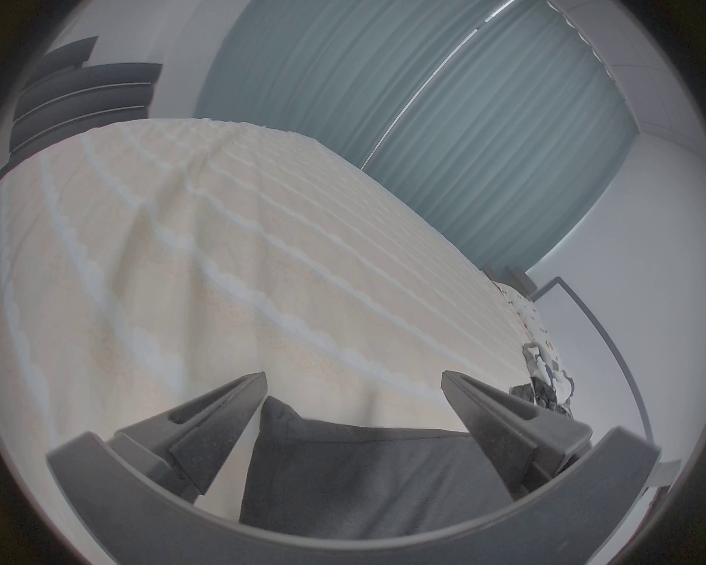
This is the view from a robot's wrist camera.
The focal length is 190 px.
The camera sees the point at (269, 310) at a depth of 0.14 m.
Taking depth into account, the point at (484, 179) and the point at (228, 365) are 1.70 m apart.
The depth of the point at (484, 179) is 1.13 m.
